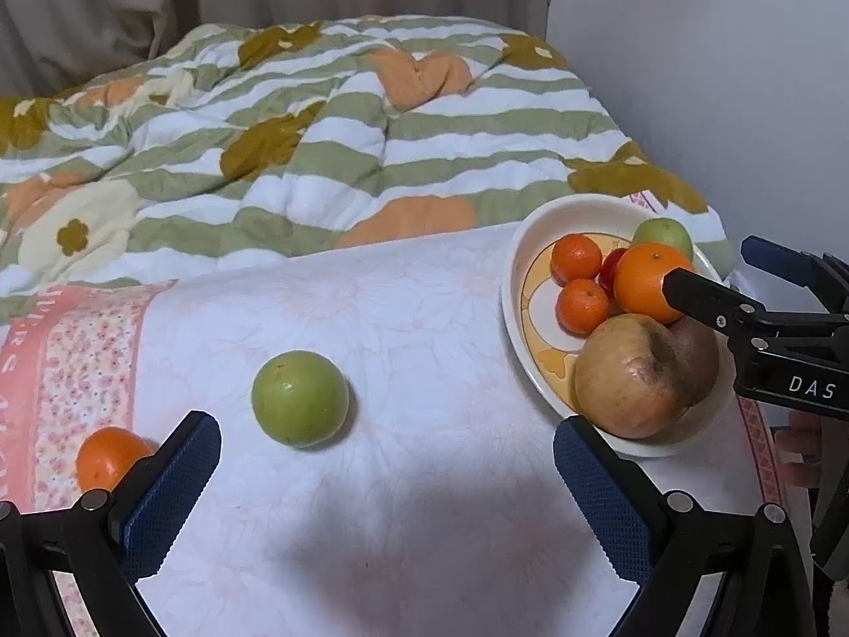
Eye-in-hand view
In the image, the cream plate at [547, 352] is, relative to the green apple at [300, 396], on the right.
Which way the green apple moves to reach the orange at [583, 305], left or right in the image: right.
